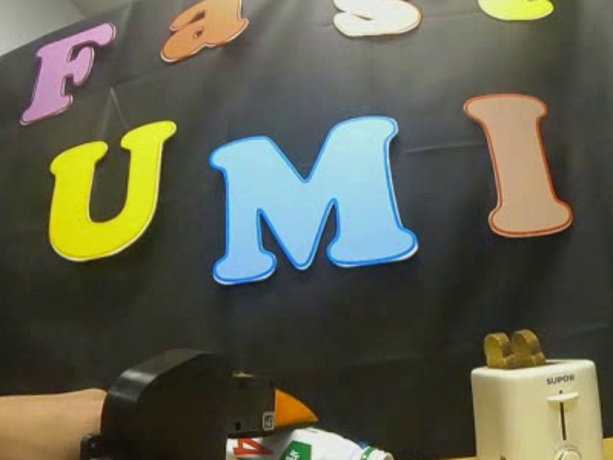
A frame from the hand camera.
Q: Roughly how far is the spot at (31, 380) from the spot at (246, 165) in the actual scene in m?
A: 0.654 meters
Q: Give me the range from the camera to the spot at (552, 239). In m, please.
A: 0.741 meters
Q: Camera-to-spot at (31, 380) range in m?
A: 0.849 meters
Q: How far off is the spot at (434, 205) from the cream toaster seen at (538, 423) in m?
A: 0.456 meters
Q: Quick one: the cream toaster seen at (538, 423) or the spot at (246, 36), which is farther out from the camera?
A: The spot at (246, 36)
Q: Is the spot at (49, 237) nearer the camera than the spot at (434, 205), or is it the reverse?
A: The spot at (434, 205)
